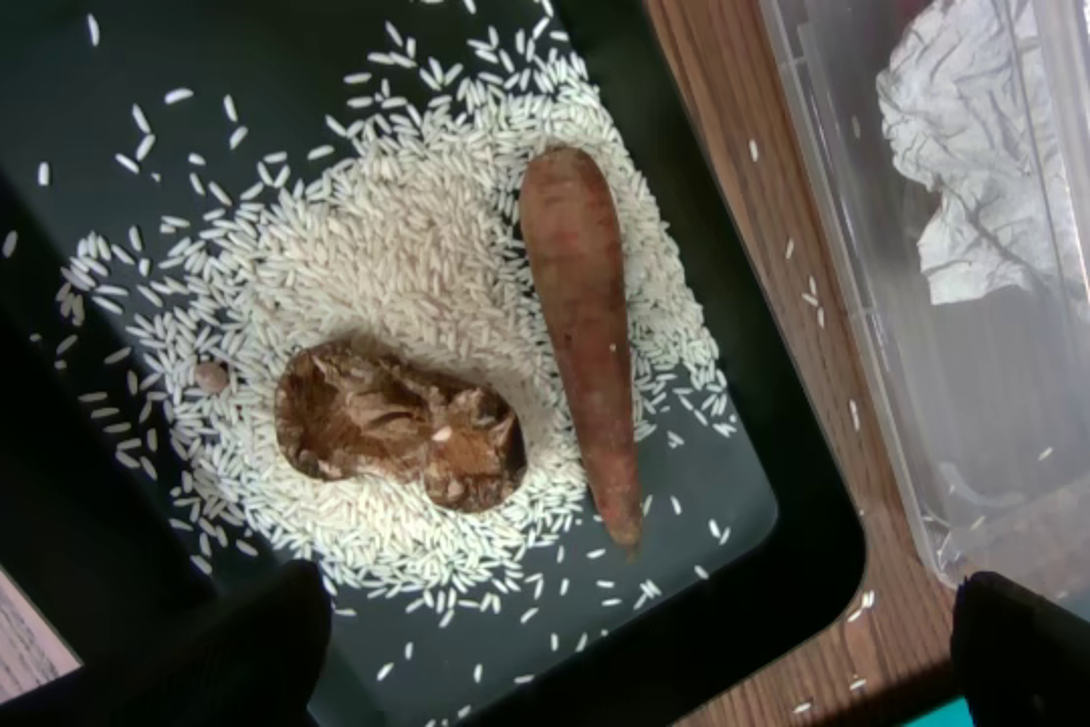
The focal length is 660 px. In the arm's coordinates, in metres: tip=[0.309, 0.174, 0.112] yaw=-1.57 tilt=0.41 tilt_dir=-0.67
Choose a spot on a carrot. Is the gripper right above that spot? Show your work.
Carrot: at (568, 209)
Going straight down, the gripper lands at: (545, 423)
Error right in the picture ≈ 0.003 m
Error up in the picture ≈ 0.064 m
Picture right, in the arm's axes = (cos(yaw), sin(yaw)) = (cos(-1.57), sin(-1.57)) = (0.001, -1.000)
Picture up, in the arm's axes = (-sin(yaw), cos(yaw)) = (1.000, 0.001)
Move = error right × picture right + error up × picture up = 0.003 × (0.001, -1.000) + 0.064 × (1.000, 0.001) = (0.064, -0.003) m
Goal = tip + move = (0.309, 0.174) + (0.064, -0.003) = (0.373, 0.171) m
Length of the move = √(0.064² + (-0.003)²) = 0.064 m
Lined up (within 0.02 m)? 0.064 ≥ 0.02, so no
